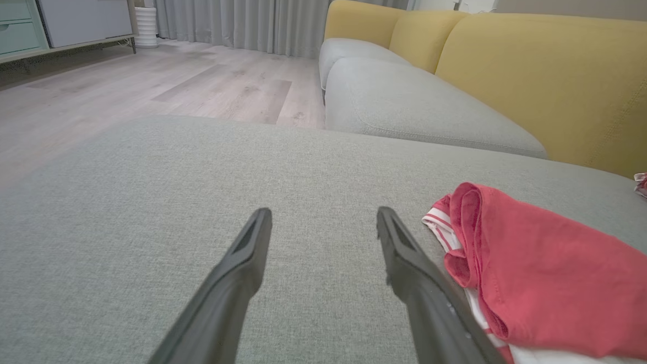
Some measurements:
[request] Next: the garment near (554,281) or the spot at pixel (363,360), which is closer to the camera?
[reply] spot at pixel (363,360)
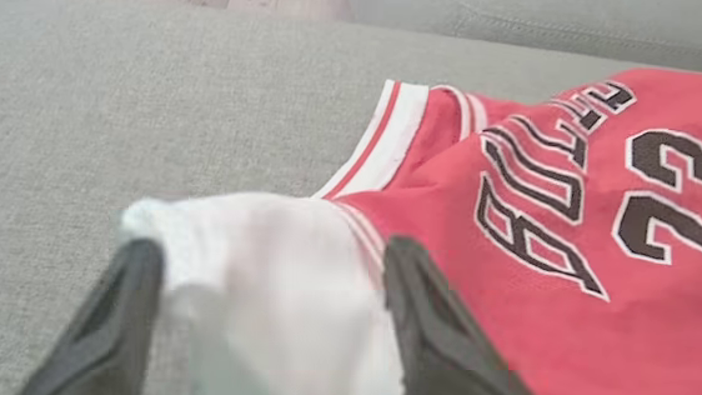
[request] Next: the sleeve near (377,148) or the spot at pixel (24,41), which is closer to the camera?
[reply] sleeve near (377,148)
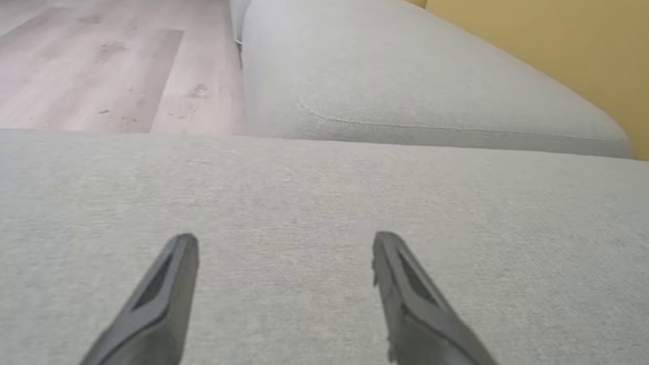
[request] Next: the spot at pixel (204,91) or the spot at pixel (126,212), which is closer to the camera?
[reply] spot at pixel (126,212)
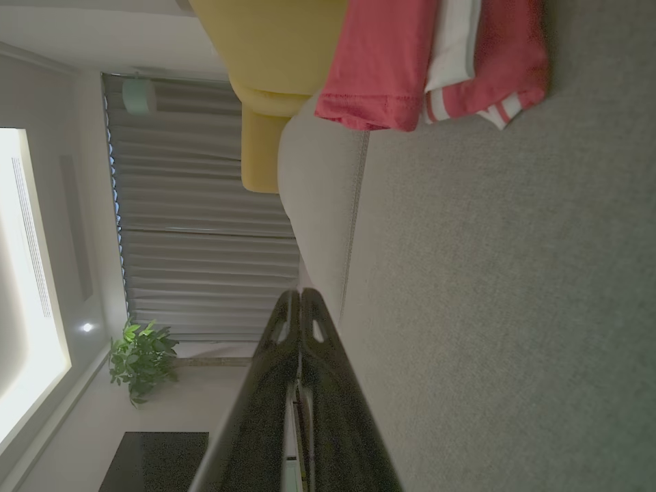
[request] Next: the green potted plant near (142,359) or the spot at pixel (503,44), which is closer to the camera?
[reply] spot at pixel (503,44)
